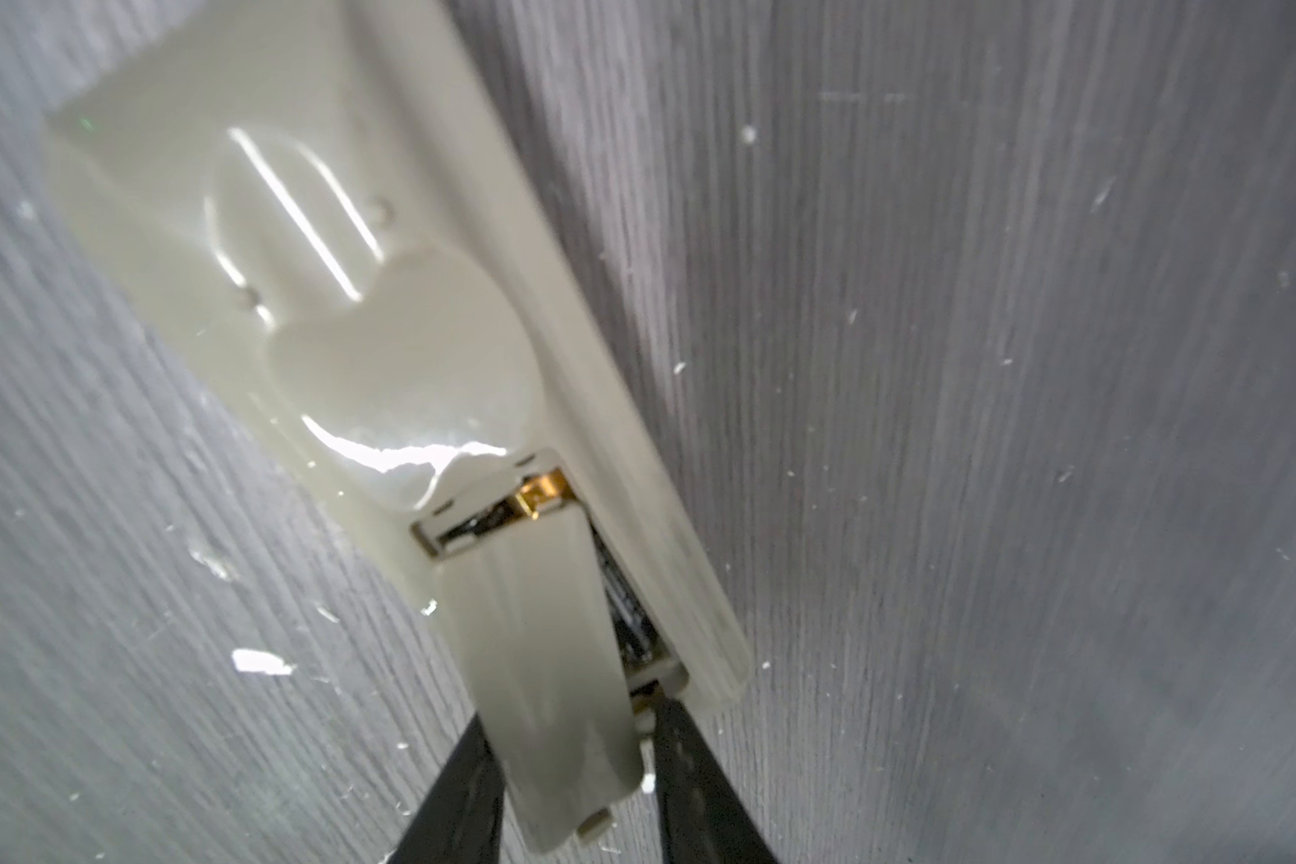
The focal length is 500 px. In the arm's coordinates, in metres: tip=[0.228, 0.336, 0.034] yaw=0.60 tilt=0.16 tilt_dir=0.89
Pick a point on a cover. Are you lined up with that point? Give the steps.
Cover: pixel (544, 668)
Going straight down, the gripper lands at: (578, 725)
Offset right in the picture ≈ -0.006 m
Offset up in the picture ≈ 0.021 m
Picture right, in the arm's axes = (cos(yaw), sin(yaw)) = (cos(0.60), sin(0.60)) = (0.825, 0.565)
Picture up, in the arm's axes = (-sin(yaw), cos(yaw)) = (-0.565, 0.825)
Move = offset right × picture right + offset up × picture up = -0.006 × (0.825, 0.565) + 0.021 × (-0.565, 0.825) = (-0.017, 0.014) m
New position = tip + move = (0.228, 0.336) + (-0.017, 0.014) = (0.211, 0.350) m
Distance to move = √((-0.017)² + 0.014²) = 0.022 m
Lined up (within 0.02 m)? 0.022 ≥ 0.02, so no
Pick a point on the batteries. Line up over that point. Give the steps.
Batteries: pixel (624, 614)
Going straight down, the gripper lands at: (578, 725)
Offset right in the picture ≈ 0.009 m
Offset up in the picture ≈ 0.023 m
Picture right, in the arm's axes = (cos(yaw), sin(yaw)) = (cos(0.60), sin(0.60)) = (0.825, 0.565)
Picture up, in the arm's axes = (-sin(yaw), cos(yaw)) = (-0.565, 0.825)
Move = offset right × picture right + offset up × picture up = 0.009 × (0.825, 0.565) + 0.023 × (-0.565, 0.825) = (-0.006, 0.024) m
New position = tip + move = (0.228, 0.336) + (-0.006, 0.024) = (0.222, 0.360) m
Distance to move = √((-0.006)² + 0.024²) = 0.025 m
Lined up to begin with (within 0.02 m)? 0.025 ≥ 0.02, so no
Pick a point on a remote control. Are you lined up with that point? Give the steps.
Remote control: pixel (382, 296)
Going straight down, the gripper lands at: (578, 725)
Offset right in the picture ≈ -0.023 m
Offset up in the picture ≈ 0.075 m
Picture right, in the arm's axes = (cos(yaw), sin(yaw)) = (cos(0.60), sin(0.60)) = (0.825, 0.565)
Picture up, in the arm's axes = (-sin(yaw), cos(yaw)) = (-0.565, 0.825)
Move = offset right × picture right + offset up × picture up = -0.023 × (0.825, 0.565) + 0.075 × (-0.565, 0.825) = (-0.061, 0.049) m
New position = tip + move = (0.228, 0.336) + (-0.061, 0.049) = (0.167, 0.385) m
Distance to move = √((-0.061)² + 0.049²) = 0.078 m
Lined up (within 0.02 m)? 0.078 ≥ 0.02, so no
